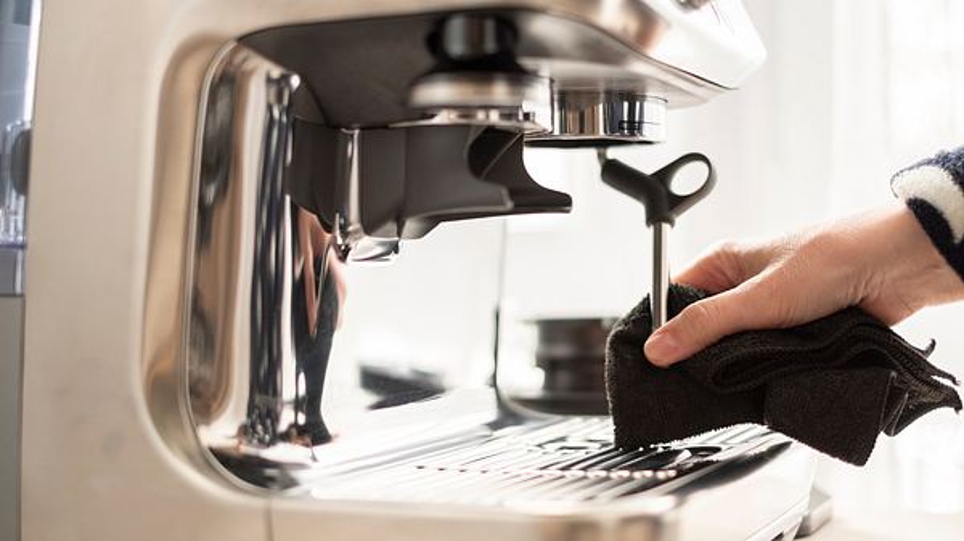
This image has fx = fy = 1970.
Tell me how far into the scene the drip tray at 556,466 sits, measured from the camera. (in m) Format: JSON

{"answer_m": 0.912}

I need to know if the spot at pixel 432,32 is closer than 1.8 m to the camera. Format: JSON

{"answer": true}

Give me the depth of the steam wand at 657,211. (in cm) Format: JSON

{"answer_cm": 99.6}

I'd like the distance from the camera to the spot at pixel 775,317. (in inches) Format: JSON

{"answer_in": 37.7}

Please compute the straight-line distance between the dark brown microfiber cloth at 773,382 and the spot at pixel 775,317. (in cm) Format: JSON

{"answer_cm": 4.1}

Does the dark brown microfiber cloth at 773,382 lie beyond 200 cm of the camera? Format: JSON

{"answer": false}

